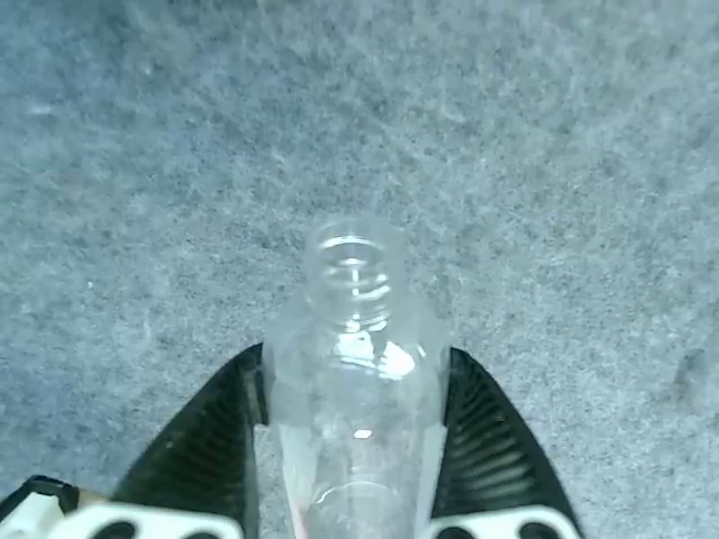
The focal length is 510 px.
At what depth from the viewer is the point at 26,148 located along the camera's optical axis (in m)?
0.16

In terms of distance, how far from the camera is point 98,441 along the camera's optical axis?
186 mm

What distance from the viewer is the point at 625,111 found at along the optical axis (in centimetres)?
16.8

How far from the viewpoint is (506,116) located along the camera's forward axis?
16.5 cm

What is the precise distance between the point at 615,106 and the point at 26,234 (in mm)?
196

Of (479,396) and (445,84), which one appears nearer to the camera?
(479,396)

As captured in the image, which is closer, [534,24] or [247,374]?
[247,374]

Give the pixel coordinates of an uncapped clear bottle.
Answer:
(355, 292)

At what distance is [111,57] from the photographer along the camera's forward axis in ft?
0.50

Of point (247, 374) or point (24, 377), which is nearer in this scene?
point (247, 374)

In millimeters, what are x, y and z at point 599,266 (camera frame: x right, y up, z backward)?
(82, 1, -184)

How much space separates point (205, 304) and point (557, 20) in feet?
0.48

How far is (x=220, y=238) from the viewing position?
0.17m

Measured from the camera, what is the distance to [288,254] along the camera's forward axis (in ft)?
0.57

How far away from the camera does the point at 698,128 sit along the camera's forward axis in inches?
6.78

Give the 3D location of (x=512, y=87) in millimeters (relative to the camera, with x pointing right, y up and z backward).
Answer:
(45, 59, -163)

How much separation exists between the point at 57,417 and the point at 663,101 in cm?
23.6
